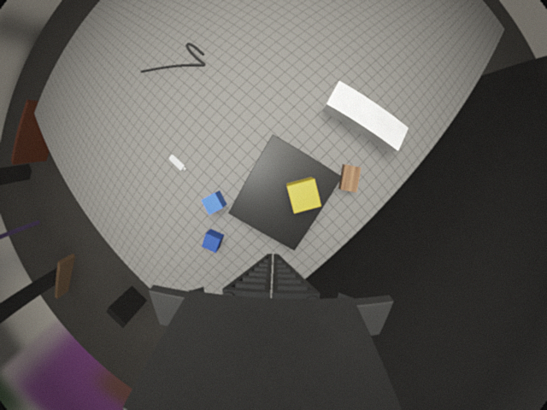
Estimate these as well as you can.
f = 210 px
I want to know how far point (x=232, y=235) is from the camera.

From the viewpoint of this photo, point (x=232, y=235) is 406 millimeters away.

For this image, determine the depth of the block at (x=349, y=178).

Along the camera's viewing axis, the block at (x=349, y=178) is 356 millimeters out.

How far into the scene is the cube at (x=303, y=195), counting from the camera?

The range from the camera to the cube at (x=303, y=195) is 310 millimeters.

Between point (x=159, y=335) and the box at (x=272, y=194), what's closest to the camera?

Between point (x=159, y=335) and the box at (x=272, y=194), the one closer to the camera is the box at (x=272, y=194).

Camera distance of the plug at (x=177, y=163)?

The camera sees the plug at (x=177, y=163) at a depth of 375 millimeters.

